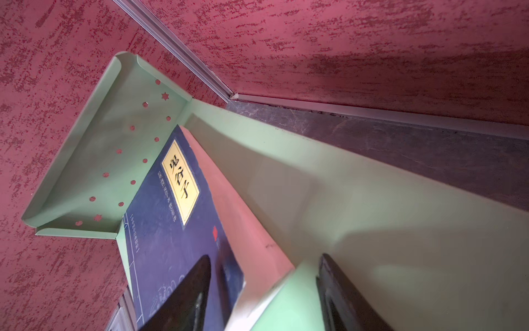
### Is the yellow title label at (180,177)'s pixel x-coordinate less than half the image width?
yes

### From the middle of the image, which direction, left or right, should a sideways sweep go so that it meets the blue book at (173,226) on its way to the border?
left

